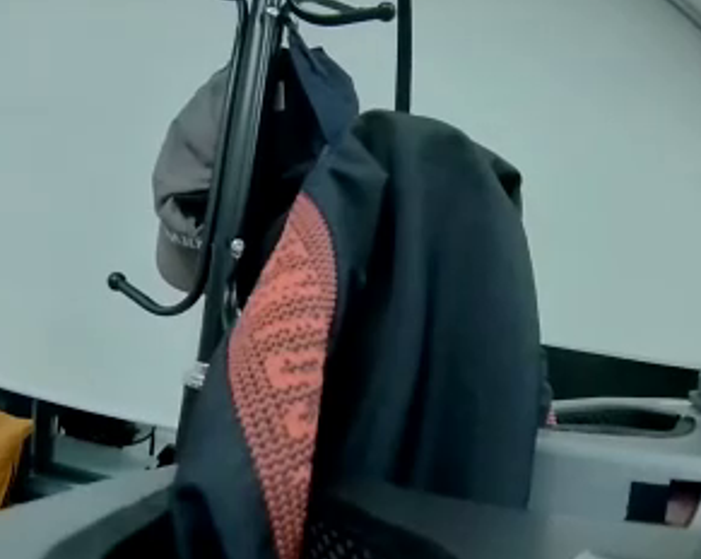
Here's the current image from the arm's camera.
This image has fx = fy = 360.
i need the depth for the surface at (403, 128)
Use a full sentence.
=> Seen from the camera, the surface at (403, 128) lies at a depth of 12.2 cm.
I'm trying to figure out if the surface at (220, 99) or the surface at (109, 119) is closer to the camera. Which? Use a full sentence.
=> Of the surface at (220, 99) and the surface at (109, 119), the lower depth value goes to the surface at (220, 99).
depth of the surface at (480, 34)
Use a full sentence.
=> The surface at (480, 34) has a depth from the camera of 88.8 cm.
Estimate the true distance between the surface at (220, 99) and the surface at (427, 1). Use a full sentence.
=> The direct distance between the surface at (220, 99) and the surface at (427, 1) works out to 81.7 cm.
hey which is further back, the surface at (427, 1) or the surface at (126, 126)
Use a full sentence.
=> Comparing how far the surface at (427, 1) and the surface at (126, 126) are from the camera, the farther is the surface at (427, 1).
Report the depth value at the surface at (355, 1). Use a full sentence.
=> The z-distance from the camera to the surface at (355, 1) is 79.0 cm.
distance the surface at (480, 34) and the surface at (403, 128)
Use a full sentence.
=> The real-world distance between the surface at (480, 34) and the surface at (403, 128) is approximately 102.8 cm.
